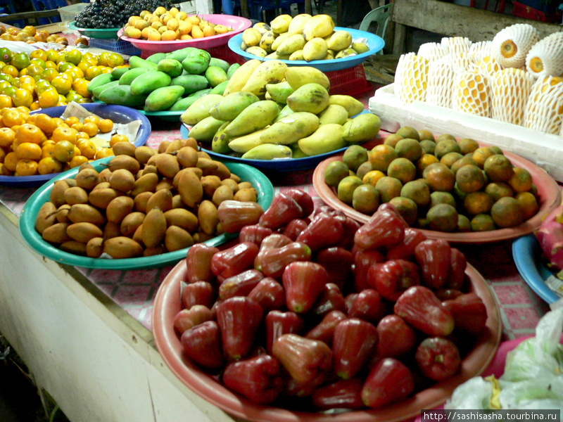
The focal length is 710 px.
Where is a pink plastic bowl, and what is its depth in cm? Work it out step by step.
Location: (198, 41)
Edge pixels: (122, 39), (251, 23)
Span in the image = √((251 - 122)² + (39 - 23)²) = 130 px
Real span ≈ 38.4 cm
Depth = focal length × real span / span in the image = 710 × 38.4 / 130 = 209.7 cm
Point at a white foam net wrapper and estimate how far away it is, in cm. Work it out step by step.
Location: (509, 94)
Edge pixels: (506, 121), (514, 67)
Span in the image = √((514 - 506)² + (121 - 67)²) = 55 px
Real span ≈ 10.6 cm
Depth = focal length × real span / span in the image = 710 × 10.6 / 55 = 136.8 cm
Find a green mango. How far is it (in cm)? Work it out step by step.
Location: (253, 118)
Edge pixels: (225, 132), (277, 105)
Span in the image = √((277 - 225)² + (132 - 105)²) = 59 px
Real span ≈ 12.0 cm
Depth = focal length × real span / span in the image = 710 × 12.0 / 59 = 144.4 cm
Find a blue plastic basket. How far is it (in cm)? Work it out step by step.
Location: (115, 46)
Edge pixels: (89, 41), (140, 51)
Span in the image = √((140 - 89)² + (51 - 41)²) = 52 px
Real span ≈ 17.8 cm
Depth = focal length × real span / span in the image = 710 × 17.8 / 52 = 243.0 cm
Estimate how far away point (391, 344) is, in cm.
93.5
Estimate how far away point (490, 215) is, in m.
1.167
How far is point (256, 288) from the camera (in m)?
0.991
